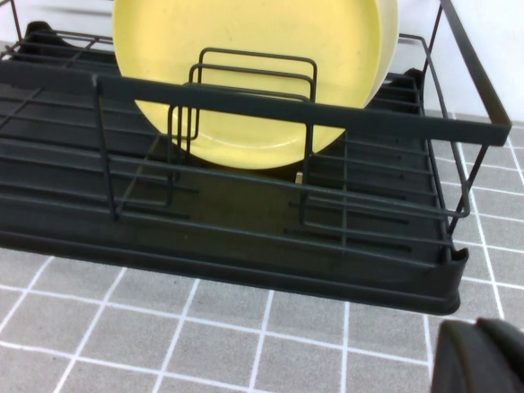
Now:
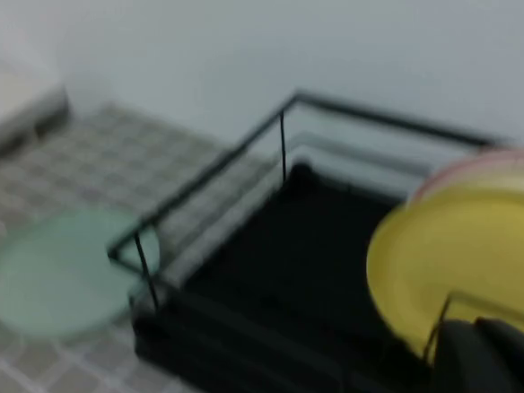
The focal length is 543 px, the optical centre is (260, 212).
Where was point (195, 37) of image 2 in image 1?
out of view
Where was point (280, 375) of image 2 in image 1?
[36, 183]
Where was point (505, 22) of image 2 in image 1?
out of view
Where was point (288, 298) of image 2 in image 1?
[37, 124]
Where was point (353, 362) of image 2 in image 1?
[120, 160]
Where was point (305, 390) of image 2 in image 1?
[68, 189]
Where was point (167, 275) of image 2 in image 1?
out of view
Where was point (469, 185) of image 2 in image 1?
out of view
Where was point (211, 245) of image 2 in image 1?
out of view
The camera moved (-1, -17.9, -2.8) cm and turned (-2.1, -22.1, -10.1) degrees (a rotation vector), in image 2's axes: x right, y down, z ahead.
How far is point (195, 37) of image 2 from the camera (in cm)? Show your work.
Same point in image 1: out of view, so can't triangulate
Estimated depth ≈ 62.7 cm
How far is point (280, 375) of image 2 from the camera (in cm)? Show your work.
Same point in image 1: (36, 183)
Lens distortion: small
Without the rotation = (36, 183) rotated by (2.1, 22.1, 10.1) degrees = (265, 147)
Disparity in y = 147 - 375 = -228 px
Pixels from centre = 147 - 212 = -65 px
Depth = (focal length * move down - pixels from centre * move ahead) / disparity = (543 * (-17.9) - (-65) * (-2.8)) / (-228) = (-9719.7 - 182) / (-228) = -9901.7 / (-228) = 43.4 cm
